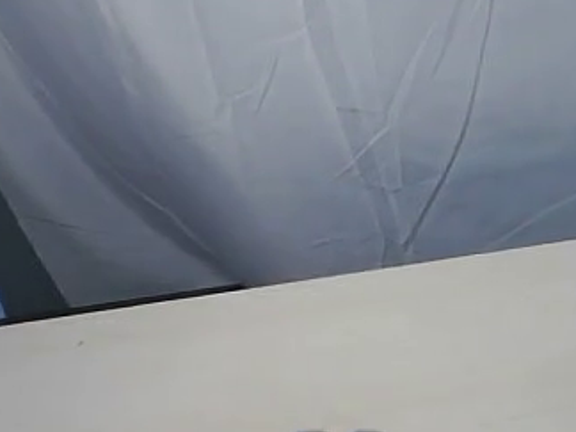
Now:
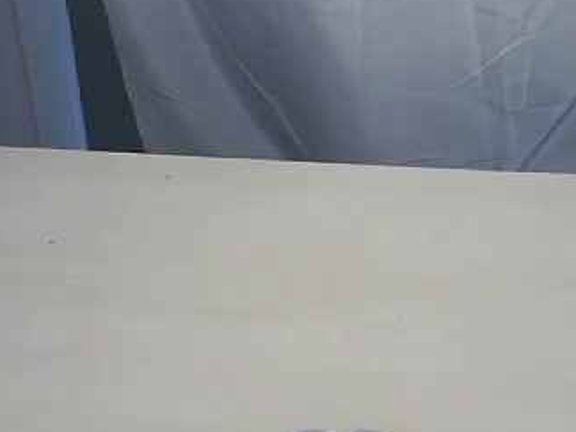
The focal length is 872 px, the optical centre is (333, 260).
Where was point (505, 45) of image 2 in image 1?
[372, 135]
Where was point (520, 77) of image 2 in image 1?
[392, 160]
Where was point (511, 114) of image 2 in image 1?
[391, 193]
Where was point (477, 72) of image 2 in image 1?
[352, 162]
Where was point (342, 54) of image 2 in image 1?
[223, 166]
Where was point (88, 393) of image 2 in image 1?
out of view
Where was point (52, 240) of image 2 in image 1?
out of view
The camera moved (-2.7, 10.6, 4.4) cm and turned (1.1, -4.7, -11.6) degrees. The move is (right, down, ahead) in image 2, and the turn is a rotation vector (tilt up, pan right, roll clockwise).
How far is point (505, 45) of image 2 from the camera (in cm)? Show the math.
In image 1: (372, 135)
Lens distortion: small
Corrected for the turn = (372, 135) rotated by (-1.1, 4.7, 11.6) degrees = (466, 169)
Disparity in y = 169 - 45 = 124 px
Pixels from centre = 169 - 260 = -91 px
Depth = (focal length * move down - pixels from centre * move ahead) / disparity = (872 * 10.6 - (-91) * 4.4) / 124 = (9243.2 - (-400.4)) / 124 = 9643.6 / 124 = 77.8 cm
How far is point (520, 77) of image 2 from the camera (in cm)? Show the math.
In image 1: (392, 160)
Lens distortion: small
Corrected for the turn = (392, 160) rotated by (-1.1, 4.7, 11.6) degrees = (481, 197)
Disparity in y = 197 - 77 = 120 px
Pixels from centre = 197 - 260 = -63 px
Depth = (focal length * move down - pixels from centre * move ahead) / disparity = (872 * 10.6 - (-63) * 4.4) / 120 = (9243.2 - (-277.2)) / 120 = 9520.4 / 120 = 79.3 cm
